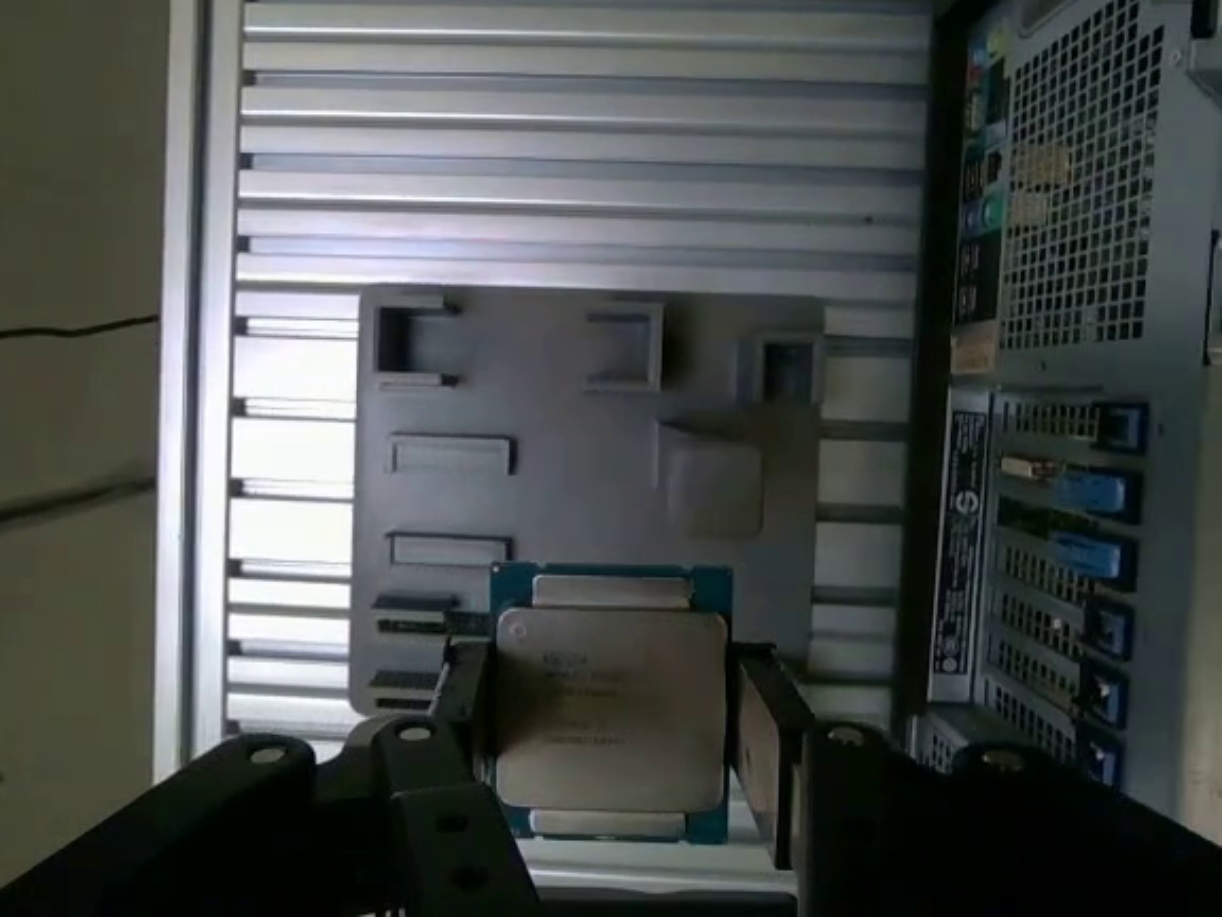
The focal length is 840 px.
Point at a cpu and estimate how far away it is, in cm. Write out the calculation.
Location: (607, 686)
Opposite edges: (607, 837), (613, 569)
Span in pixels = √((613 − 607)² + (837 − 569)²) = 268 px
Physical span ≈ 5.0 cm
Distance from the camera = focal length × physical span / span in pixels = 840 × 5.0 / 268 = 15.7 cm
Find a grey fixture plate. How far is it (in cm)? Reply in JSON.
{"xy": [565, 440], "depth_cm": 39.4}
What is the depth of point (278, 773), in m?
0.10
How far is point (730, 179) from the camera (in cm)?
39.4
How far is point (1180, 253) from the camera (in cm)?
23.0
